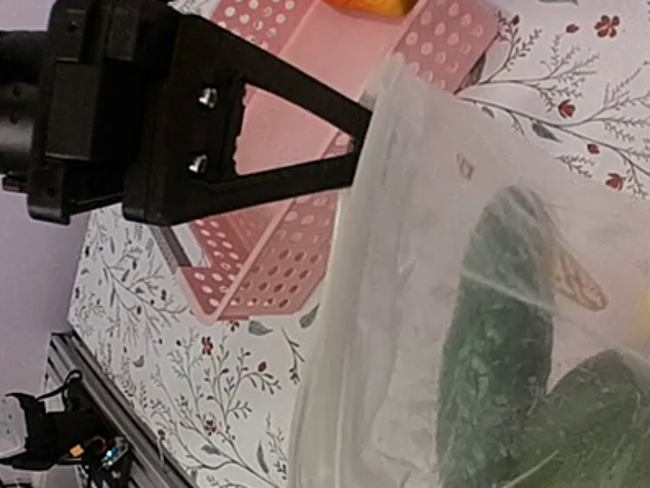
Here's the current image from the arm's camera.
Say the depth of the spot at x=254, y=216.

48.8 cm

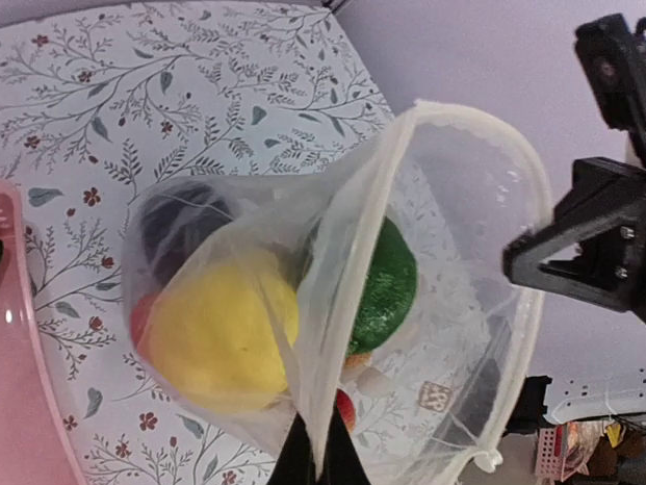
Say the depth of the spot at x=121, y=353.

25.3 cm

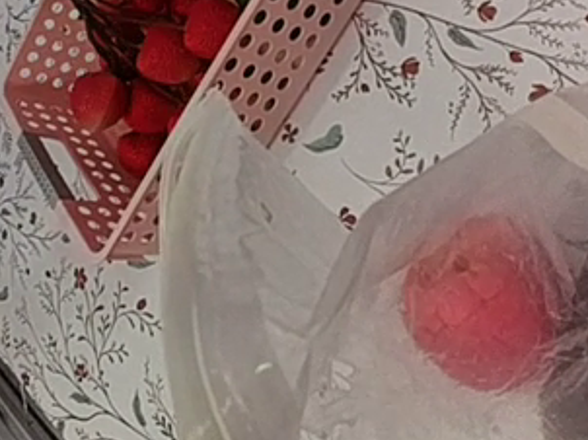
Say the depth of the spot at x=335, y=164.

38.0 cm

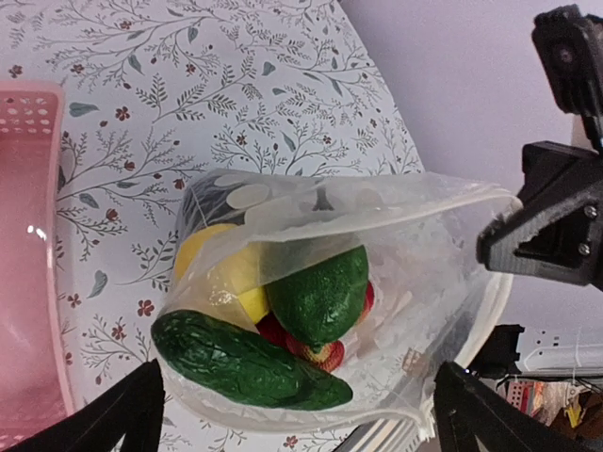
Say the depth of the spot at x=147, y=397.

8.1 cm

